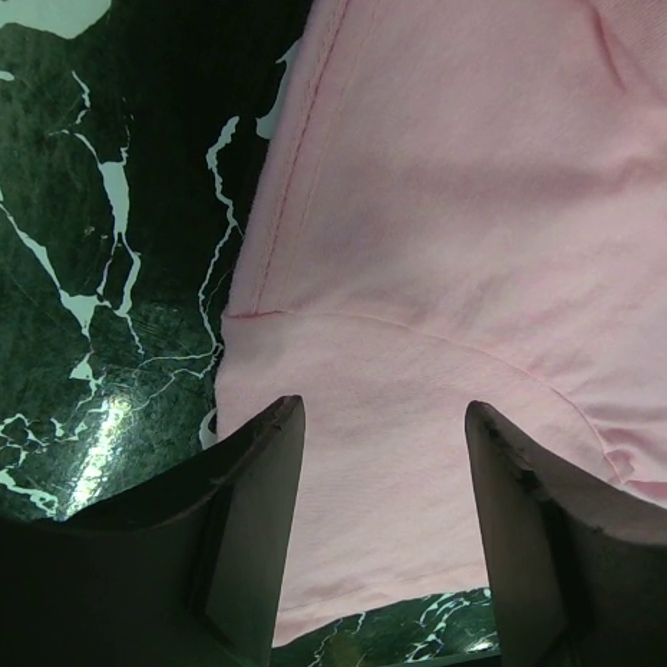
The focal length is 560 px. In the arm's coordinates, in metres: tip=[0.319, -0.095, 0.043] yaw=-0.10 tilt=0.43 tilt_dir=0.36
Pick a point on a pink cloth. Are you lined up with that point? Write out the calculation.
Pink cloth: pixel (515, 211)
Where the gripper would land: (348, 343)
Gap right in the picture ≈ 0.053 m
Gap up in the picture ≈ 0.034 m
Picture right, in the arm's axes = (cos(yaw), sin(yaw)) = (cos(-0.10), sin(-0.10)) = (0.995, -0.100)
Picture up, in the arm's axes = (-sin(yaw), cos(yaw)) = (0.100, 0.995)
Move = gap right × picture right + gap up × picture up = 0.053 × (0.995, -0.100) + 0.034 × (0.100, 0.995) = (0.056, 0.029) m
Goal = tip + move = (0.319, -0.095) + (0.056, 0.029) = (0.375, -0.066) m
Length of the move = √(0.056² + 0.029²) = 0.063 m
Lined up (within 0.02 m)? 0.063 ≥ 0.02, so no
